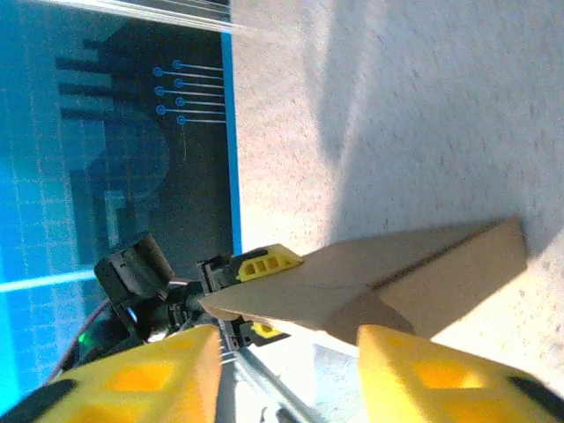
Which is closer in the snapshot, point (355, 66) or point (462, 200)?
point (462, 200)

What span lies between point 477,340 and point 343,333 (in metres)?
0.186

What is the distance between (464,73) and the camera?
26.9cm

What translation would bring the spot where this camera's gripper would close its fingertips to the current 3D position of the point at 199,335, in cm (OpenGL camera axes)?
(-2.2, 0.6, 1.0)

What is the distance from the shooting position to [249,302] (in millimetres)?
240

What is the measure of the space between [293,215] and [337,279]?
307mm

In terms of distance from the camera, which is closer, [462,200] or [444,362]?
[444,362]

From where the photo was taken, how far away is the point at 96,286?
64.6 cm

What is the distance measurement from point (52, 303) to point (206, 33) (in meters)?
0.605

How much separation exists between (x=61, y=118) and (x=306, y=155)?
45.0 cm

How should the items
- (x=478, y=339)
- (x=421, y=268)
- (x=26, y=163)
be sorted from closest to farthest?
(x=421, y=268), (x=478, y=339), (x=26, y=163)

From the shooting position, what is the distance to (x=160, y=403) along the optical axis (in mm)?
57

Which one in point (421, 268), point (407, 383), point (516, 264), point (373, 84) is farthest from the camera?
point (373, 84)

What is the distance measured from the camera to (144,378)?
7.3 cm

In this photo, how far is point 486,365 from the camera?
67 mm

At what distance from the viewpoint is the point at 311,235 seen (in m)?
0.480

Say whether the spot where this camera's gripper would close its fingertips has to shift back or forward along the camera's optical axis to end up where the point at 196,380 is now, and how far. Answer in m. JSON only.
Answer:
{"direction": "back", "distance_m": 0.023}

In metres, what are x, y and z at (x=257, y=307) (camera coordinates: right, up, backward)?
(-0.016, -0.059, -0.218)

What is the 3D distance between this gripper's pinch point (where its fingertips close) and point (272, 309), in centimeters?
11.0

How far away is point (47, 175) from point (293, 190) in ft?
1.431

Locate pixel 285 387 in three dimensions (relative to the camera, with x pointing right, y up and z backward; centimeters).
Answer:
(0.3, -29.8, -59.4)

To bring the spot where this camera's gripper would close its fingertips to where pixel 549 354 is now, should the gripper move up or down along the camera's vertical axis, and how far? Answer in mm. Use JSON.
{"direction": "down", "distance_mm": 61}

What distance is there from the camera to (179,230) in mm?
717

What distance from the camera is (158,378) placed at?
72 mm

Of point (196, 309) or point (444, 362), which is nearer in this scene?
point (444, 362)

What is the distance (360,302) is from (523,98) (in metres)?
0.189

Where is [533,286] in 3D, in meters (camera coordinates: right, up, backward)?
(0.175, -0.050, -0.239)
